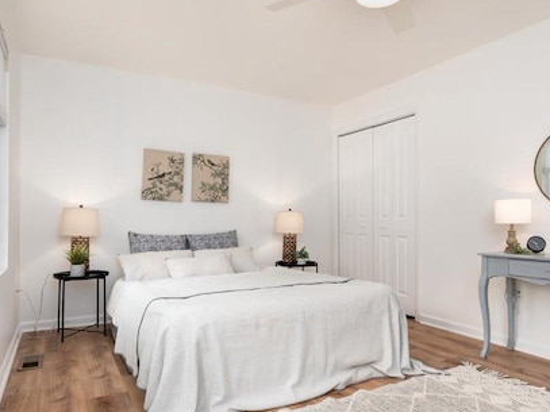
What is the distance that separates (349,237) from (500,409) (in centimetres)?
328

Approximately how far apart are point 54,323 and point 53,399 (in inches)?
72.8

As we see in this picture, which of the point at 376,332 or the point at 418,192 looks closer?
the point at 376,332

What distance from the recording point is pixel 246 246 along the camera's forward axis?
506 cm

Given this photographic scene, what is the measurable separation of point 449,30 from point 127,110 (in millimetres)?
3197

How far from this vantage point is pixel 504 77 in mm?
3670

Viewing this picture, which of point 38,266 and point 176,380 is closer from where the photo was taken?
point 176,380

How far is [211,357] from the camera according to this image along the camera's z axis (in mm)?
2353

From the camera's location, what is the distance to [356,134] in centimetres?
548

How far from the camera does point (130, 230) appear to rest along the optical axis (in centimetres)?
455

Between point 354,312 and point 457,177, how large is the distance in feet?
6.47

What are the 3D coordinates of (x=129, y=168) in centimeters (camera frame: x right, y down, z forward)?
(-153, -40, 458)

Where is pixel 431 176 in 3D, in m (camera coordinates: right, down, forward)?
(1.59, -0.30, 4.34)

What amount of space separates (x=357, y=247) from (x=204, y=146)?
224cm

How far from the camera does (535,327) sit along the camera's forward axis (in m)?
3.41

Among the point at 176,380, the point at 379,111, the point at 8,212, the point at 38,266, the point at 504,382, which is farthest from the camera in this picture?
the point at 379,111

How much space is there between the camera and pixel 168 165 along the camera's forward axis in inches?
187

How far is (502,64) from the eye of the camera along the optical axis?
3684 millimetres

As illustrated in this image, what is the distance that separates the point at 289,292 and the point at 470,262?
1978mm

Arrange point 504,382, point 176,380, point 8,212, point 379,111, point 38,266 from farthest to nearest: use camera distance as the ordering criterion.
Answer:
point 379,111, point 38,266, point 8,212, point 504,382, point 176,380

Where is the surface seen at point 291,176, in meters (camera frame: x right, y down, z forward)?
(0.21, -0.38, 5.59)

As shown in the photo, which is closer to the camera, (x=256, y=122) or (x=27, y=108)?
(x=27, y=108)

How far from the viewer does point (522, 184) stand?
3.55 meters
